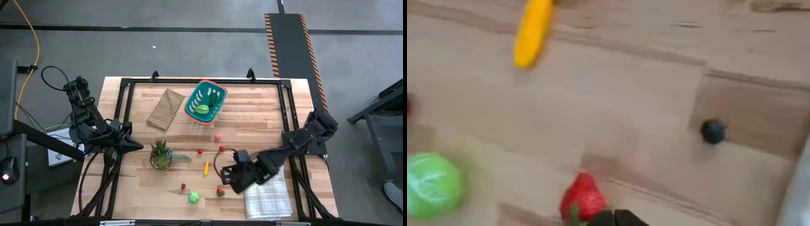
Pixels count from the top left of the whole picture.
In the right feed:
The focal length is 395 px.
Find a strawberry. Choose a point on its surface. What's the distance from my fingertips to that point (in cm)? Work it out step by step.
Where the fingertips would meet: pixel (618, 225), depth ≈ 10.9 cm
Strawberry: pixel (583, 197), depth ≈ 24.9 cm
Forward = object depth − fingertip depth = 24.9 − 10.9 = 14.0 cm
Right of the fingertips ≈ -0.8 cm
Down from the fingertips ≈ 0.6 cm
Distance = √(forward² + right² + down²) = √(14.0² + (-0.8)² + 0.6²) = 14.0 cm
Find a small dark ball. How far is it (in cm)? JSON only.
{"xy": [714, 130], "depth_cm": 23.1}
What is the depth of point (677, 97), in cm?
24.3
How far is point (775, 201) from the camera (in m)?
0.233
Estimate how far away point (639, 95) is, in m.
0.252
